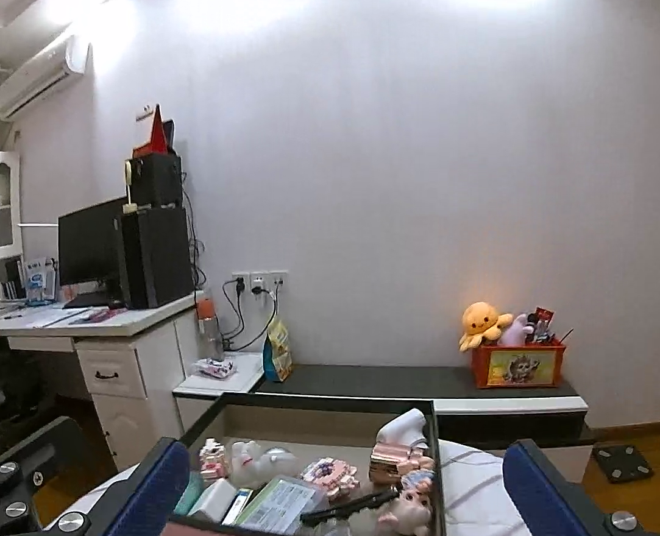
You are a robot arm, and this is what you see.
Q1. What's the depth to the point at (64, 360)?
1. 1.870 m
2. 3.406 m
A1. 1.

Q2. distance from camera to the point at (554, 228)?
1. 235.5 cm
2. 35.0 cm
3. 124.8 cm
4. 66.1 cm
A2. 3.

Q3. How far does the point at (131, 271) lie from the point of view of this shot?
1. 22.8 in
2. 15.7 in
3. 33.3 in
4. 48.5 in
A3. 4.

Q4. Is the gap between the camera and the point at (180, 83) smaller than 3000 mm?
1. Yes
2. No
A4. 1.

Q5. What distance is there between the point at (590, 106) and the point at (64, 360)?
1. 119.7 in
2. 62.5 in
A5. 1.

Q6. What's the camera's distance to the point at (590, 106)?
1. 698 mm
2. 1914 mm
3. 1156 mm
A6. 3.

